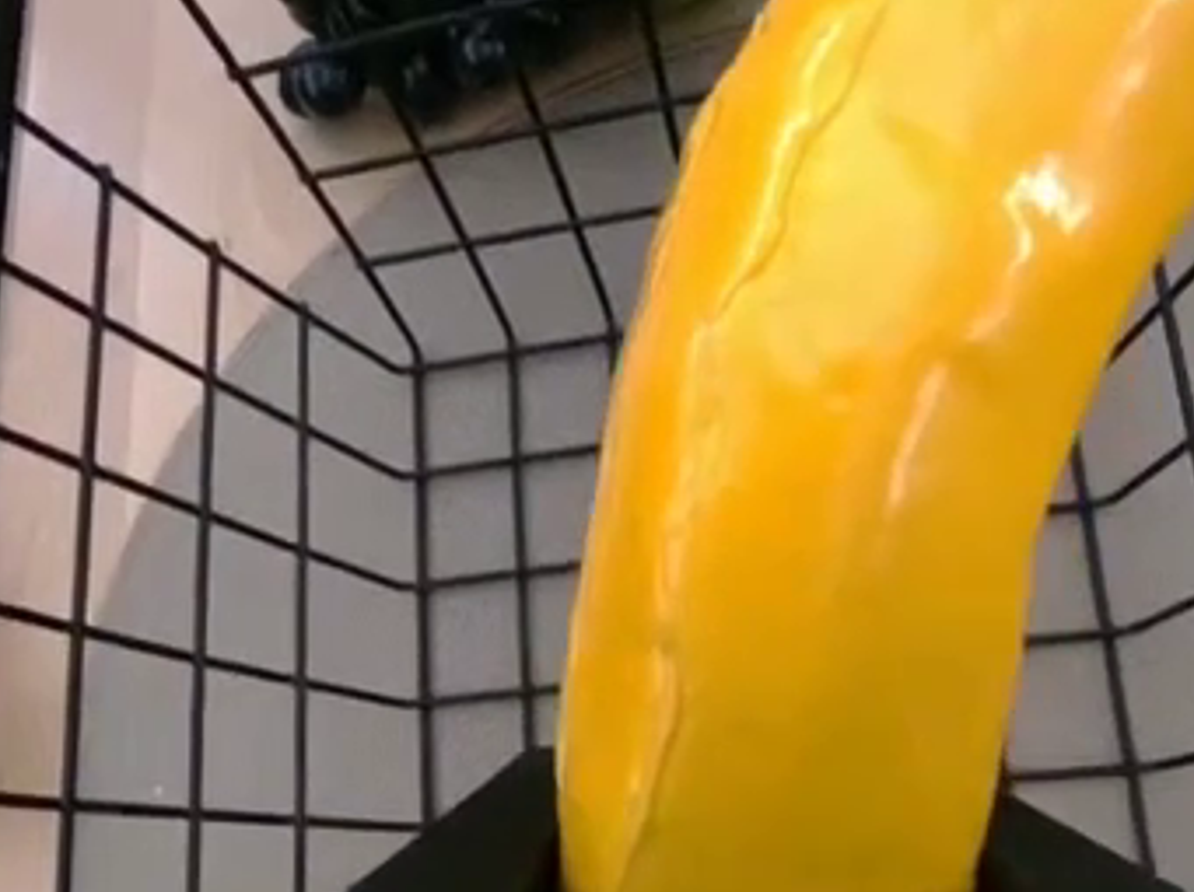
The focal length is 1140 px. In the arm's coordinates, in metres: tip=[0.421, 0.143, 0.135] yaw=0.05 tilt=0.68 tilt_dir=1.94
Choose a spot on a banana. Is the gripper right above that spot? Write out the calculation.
Banana: at (817, 540)
Where the gripper would land: (729, 797)
Error right in the picture ≈ 0.012 m
Error up in the picture ≈ 0.011 m
Picture right, in the arm's axes = (cos(yaw), sin(yaw)) = (cos(0.05), sin(0.05)) = (0.999, 0.050)
Picture up, in the arm's axes = (-sin(yaw), cos(yaw)) = (-0.050, 0.999)
Move = error right * picture right + error up * picture up = 0.012 * (0.999, 0.050) + 0.011 * (-0.050, 0.999) = (0.011, 0.012) m
New position = tip + move = (0.421, 0.143) + (0.011, 0.012) = (0.432, 0.155) m
Length of the move = sqrt(0.011^2 + 0.012^2) = 0.016 m
Lined up (within 0.02 m)? 0.016 < 0.02, so yes
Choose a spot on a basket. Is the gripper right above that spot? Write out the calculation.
Basket: at (204, 508)
Where the gripper would land: (729, 797)
Error right in the picture ≈ -0.108 m
Error up in the picture ≈ 0.062 m
Picture right, in the arm's axes = (cos(yaw), sin(yaw)) = (cos(0.05), sin(0.05)) = (0.999, 0.050)
Picture up, in the arm's axes = (-sin(yaw), cos(yaw)) = (-0.050, 0.999)
Move = error right * picture right + error up * picture up = -0.108 * (0.999, 0.050) + 0.062 * (-0.050, 0.999) = (-0.111, 0.057) m
New position = tip + move = (0.421, 0.143) + (-0.111, 0.057) = (0.310, 0.200) m
Length of the move = sqrt((-0.111)^2 + 0.057^2) = 0.125 m
Lined up (within 0.02 m)? 0.125 >= 0.02, so no
